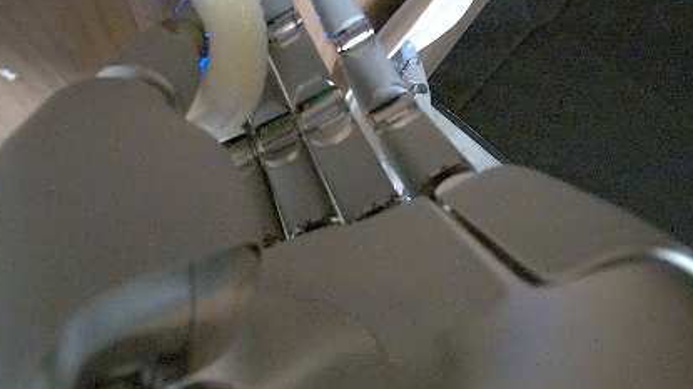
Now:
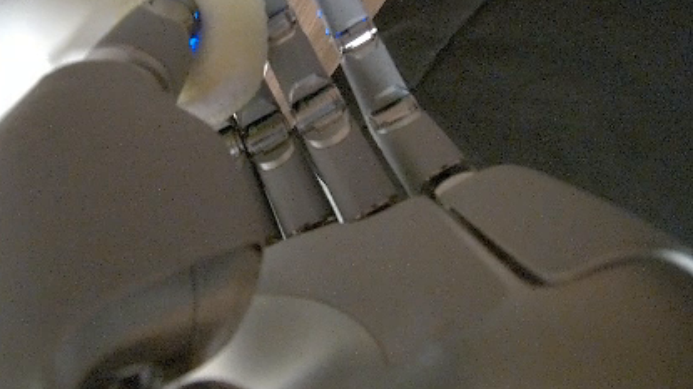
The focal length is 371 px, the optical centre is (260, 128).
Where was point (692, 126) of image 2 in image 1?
out of view
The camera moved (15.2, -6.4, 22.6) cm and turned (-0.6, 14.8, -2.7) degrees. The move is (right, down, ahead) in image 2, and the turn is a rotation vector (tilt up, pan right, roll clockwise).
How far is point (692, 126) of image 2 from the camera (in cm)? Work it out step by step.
In image 1: out of view, so can't triangulate
Estimated depth ≈ 33.1 cm
